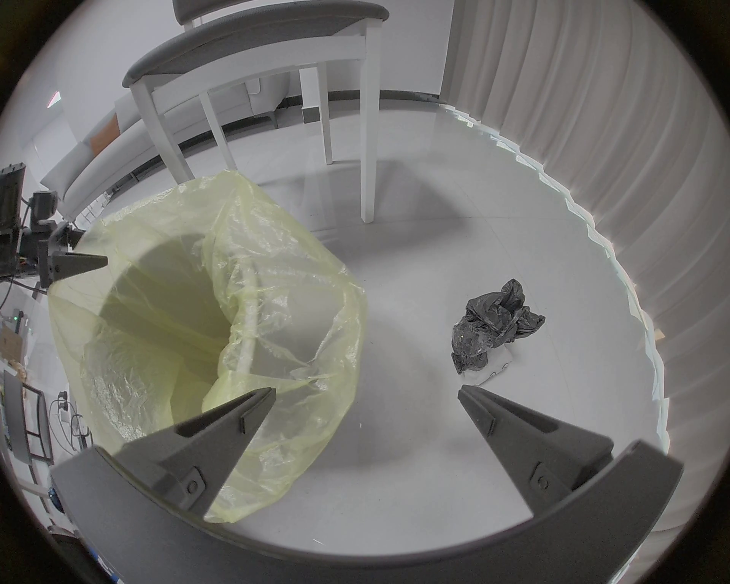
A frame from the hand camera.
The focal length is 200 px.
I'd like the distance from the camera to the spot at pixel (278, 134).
88.1 centimeters

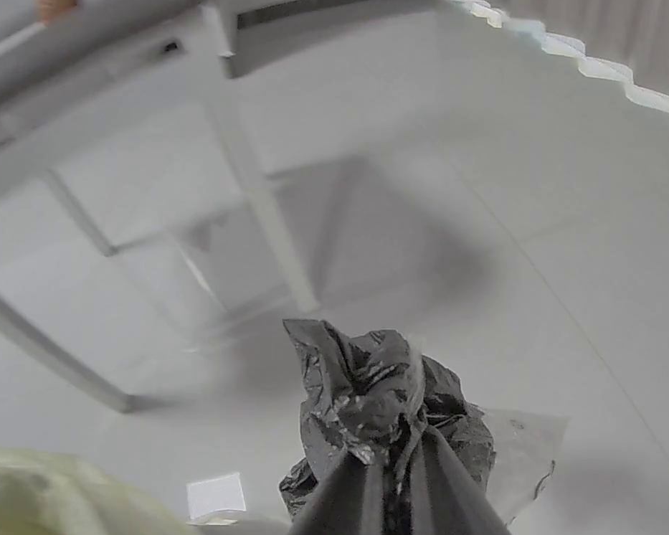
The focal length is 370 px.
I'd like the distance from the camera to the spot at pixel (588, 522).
31.6 centimeters

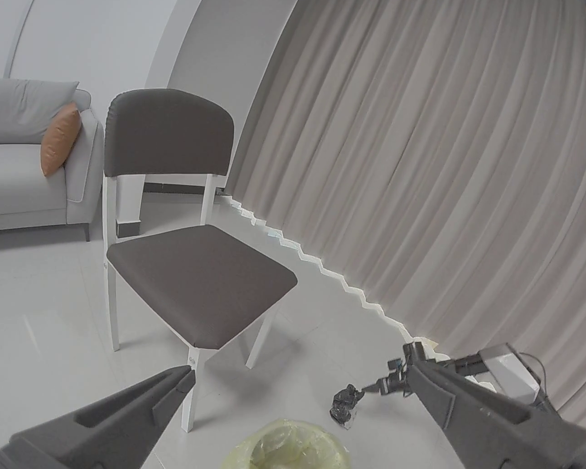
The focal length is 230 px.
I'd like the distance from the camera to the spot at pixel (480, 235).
115.0 centimeters

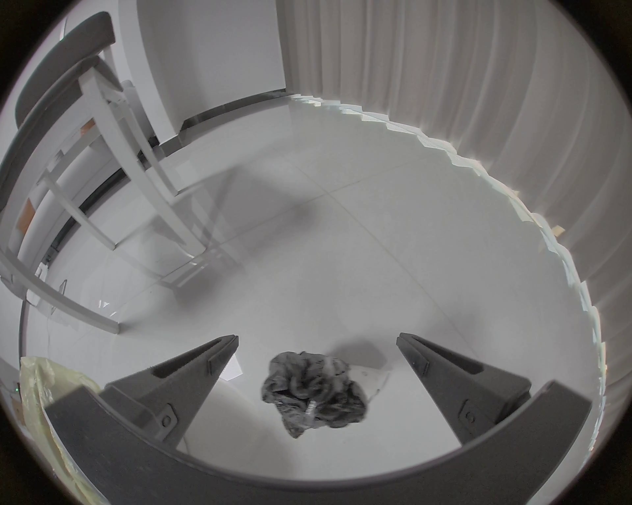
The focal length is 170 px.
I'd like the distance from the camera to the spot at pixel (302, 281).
31.5 centimeters

